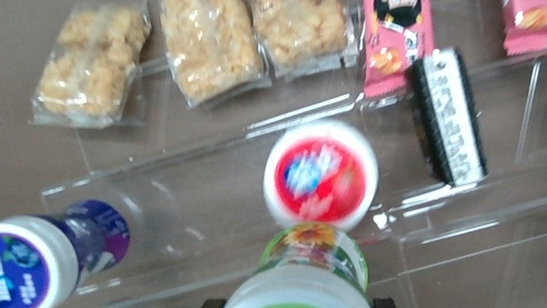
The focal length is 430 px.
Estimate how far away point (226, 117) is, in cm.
37.6
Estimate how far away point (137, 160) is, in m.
0.382
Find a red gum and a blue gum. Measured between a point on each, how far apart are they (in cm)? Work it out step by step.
Red gum: pixel (319, 176), depth ~ 20.6 cm
Blue gum: pixel (25, 267), depth ~ 21.5 cm
Difference across the image ~ 15.7 cm
Depth difference = 21.5 - 20.6 = 0.9 cm
Straight-line distance = sqrt(difference across the image**2 + depth difference**2) = sqrt(15.7**2 + 0.9**2) = 15.7 cm
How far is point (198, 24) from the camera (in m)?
0.341
